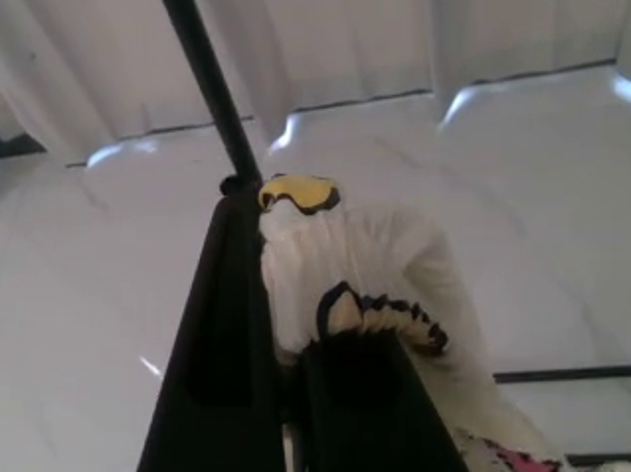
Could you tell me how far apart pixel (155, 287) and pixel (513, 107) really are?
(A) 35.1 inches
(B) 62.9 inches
A
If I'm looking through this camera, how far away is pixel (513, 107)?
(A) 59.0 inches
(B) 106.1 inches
A
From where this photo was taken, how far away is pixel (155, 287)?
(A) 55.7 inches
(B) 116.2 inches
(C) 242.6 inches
A
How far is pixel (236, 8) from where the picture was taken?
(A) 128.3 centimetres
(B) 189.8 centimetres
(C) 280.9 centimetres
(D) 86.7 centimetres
A
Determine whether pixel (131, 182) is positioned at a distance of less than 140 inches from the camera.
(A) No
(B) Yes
B
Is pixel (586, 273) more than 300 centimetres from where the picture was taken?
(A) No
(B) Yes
A
